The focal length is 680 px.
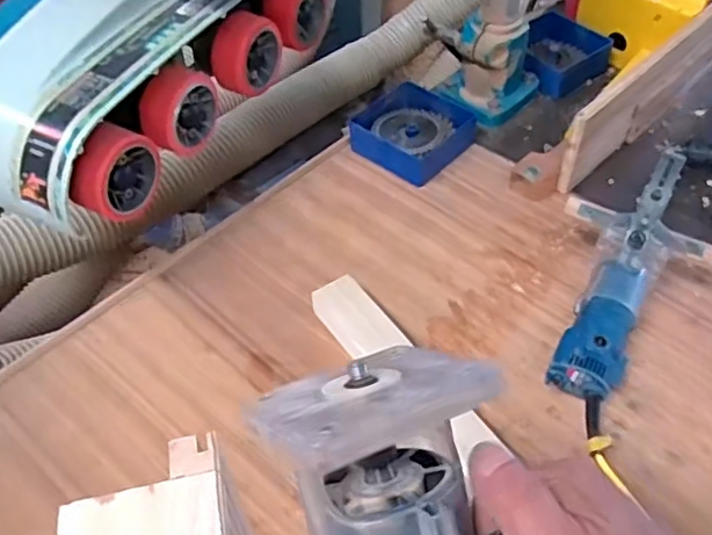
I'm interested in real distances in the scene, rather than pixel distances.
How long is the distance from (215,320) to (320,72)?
71.3 cm

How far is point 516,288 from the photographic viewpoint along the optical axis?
2.914 feet

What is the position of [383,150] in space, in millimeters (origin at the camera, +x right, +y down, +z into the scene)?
(42, -176, 1022)

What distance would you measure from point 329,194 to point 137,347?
0.352 meters

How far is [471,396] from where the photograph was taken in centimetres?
26.6

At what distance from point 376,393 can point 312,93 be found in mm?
1157

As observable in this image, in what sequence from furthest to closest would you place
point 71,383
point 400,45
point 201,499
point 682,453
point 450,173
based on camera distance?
1. point 400,45
2. point 450,173
3. point 71,383
4. point 682,453
5. point 201,499

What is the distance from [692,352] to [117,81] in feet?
2.448

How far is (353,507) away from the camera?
0.921ft

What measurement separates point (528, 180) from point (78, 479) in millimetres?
695

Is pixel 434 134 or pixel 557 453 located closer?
pixel 557 453

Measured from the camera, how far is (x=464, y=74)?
1086 mm

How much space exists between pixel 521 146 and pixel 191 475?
83.9cm

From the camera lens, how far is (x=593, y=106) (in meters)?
0.901

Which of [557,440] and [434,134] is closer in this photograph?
[557,440]

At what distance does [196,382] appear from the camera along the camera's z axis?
31.94 inches

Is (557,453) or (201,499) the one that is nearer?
(201,499)

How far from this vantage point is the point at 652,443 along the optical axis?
74.3cm

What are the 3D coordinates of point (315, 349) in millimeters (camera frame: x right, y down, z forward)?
(-48, 101, 828)

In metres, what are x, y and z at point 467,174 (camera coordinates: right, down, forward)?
(0.172, -0.142, 1.031)

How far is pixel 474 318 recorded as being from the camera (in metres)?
0.863

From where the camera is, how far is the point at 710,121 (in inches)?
44.01

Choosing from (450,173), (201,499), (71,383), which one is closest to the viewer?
(201,499)
